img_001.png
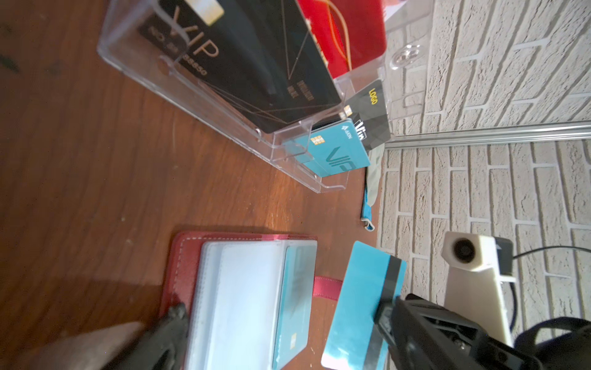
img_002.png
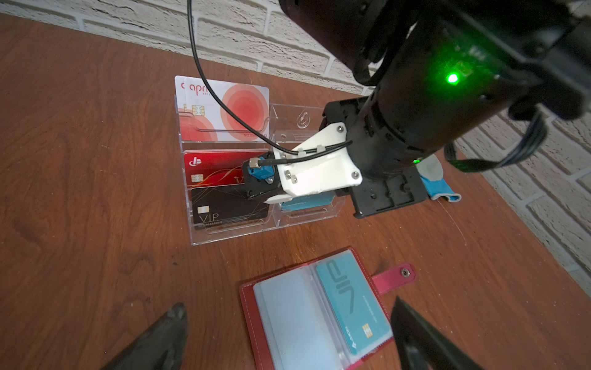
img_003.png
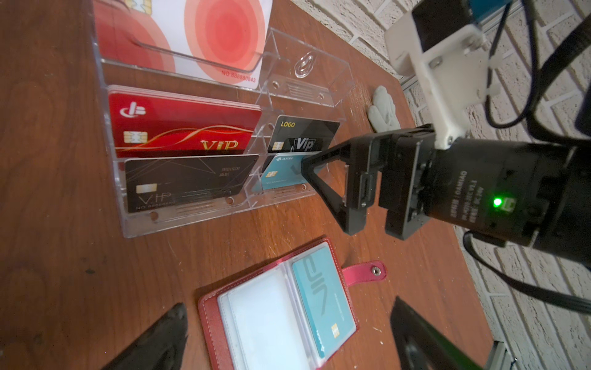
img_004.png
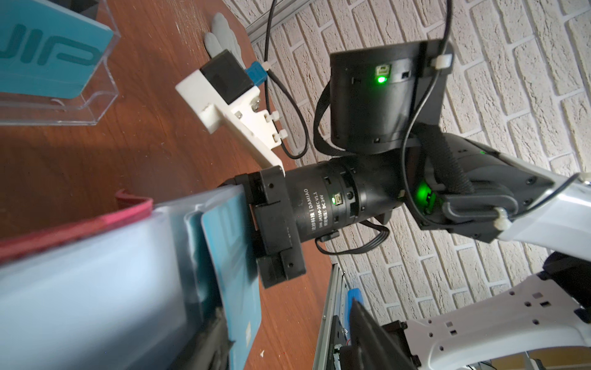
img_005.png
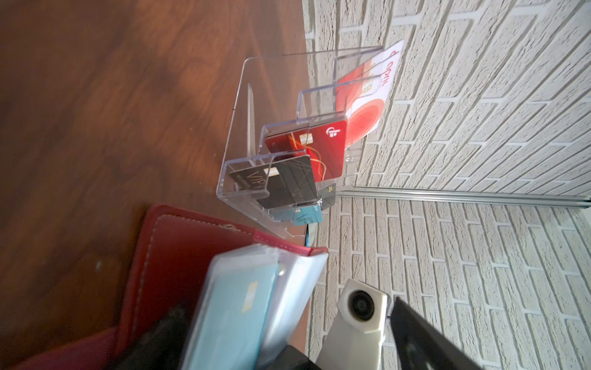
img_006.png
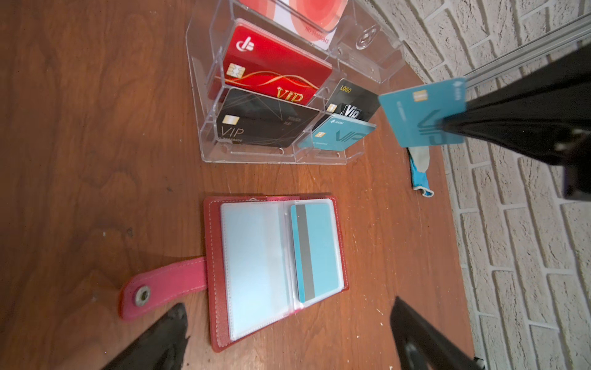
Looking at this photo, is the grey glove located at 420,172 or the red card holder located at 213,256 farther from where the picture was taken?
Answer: grey glove
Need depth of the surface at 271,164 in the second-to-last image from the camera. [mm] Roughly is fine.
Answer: 132
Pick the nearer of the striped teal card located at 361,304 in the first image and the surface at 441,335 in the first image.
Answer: surface at 441,335 in the first image
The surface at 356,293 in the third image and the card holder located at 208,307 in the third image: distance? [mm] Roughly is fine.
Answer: 185
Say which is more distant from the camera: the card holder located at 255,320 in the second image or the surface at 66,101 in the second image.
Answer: surface at 66,101 in the second image
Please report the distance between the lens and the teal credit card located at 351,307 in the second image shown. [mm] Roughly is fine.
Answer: 228
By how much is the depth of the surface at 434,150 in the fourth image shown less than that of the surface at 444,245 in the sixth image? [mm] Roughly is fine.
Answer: 370
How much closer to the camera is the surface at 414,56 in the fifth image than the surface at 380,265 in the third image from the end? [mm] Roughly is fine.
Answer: 214
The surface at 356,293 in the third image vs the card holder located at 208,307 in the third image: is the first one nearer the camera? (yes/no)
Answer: No
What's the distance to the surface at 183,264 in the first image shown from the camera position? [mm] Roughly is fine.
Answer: 96
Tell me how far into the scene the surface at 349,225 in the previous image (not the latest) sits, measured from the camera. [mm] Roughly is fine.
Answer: 863
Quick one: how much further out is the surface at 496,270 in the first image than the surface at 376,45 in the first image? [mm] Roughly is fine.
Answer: 69
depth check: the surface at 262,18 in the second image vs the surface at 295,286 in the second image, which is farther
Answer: surface at 262,18 in the second image
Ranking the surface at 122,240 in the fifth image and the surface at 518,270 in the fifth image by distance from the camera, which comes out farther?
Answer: surface at 518,270 in the fifth image
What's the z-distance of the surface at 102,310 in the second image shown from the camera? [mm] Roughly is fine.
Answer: 170
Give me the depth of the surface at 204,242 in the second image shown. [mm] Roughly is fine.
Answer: 226
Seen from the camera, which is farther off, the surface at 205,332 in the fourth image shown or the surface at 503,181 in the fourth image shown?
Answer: surface at 503,181 in the fourth image shown
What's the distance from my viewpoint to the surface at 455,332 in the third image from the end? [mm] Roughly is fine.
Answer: 285
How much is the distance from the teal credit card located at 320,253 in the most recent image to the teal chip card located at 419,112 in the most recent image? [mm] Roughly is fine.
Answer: 151
